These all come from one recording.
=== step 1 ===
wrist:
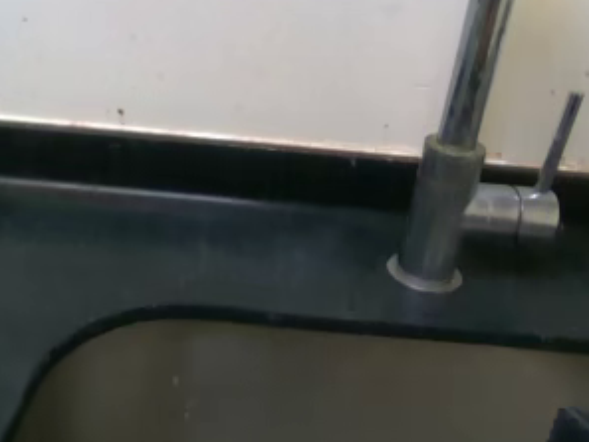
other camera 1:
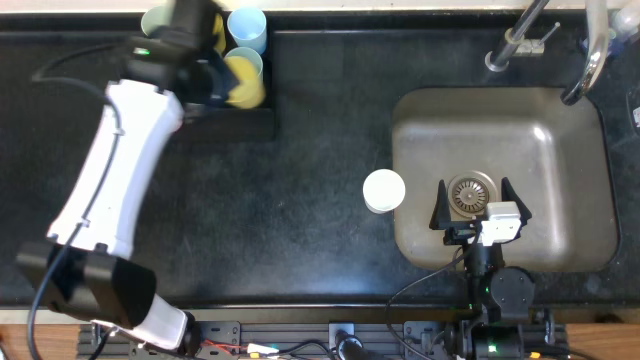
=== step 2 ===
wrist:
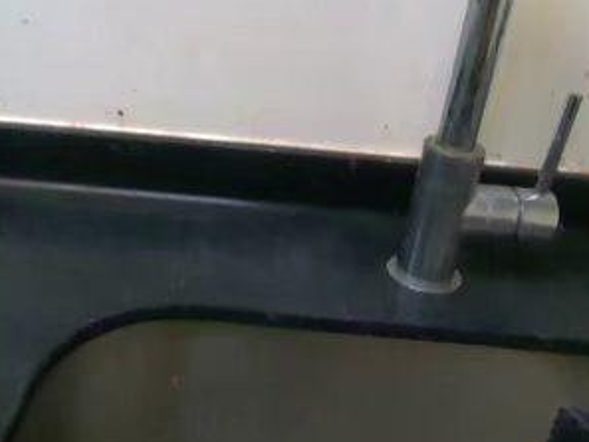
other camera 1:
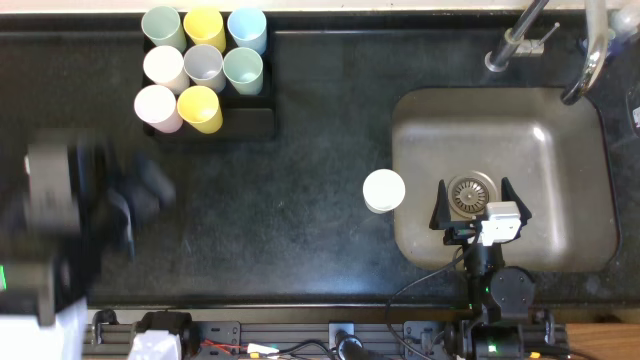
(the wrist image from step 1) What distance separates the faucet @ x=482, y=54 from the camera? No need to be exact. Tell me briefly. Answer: 351 millimeters, roughly.
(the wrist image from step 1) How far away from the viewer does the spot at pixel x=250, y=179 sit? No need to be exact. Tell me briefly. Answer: About 455 millimeters.
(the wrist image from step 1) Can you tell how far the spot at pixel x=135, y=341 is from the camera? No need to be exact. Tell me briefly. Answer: That's 348 millimeters.
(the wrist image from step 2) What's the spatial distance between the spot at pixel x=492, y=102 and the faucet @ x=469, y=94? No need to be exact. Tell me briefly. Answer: About 112 millimeters.
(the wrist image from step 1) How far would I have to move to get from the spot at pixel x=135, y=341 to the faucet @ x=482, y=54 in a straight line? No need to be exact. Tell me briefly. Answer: Looks like 242 millimeters.
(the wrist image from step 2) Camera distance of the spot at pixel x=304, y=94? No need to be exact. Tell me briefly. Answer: 447 millimeters.
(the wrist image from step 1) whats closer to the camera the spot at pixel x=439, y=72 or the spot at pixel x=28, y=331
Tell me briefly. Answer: It's the spot at pixel x=28, y=331.
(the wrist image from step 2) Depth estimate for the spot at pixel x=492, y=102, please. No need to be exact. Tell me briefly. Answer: About 463 millimeters from the camera.
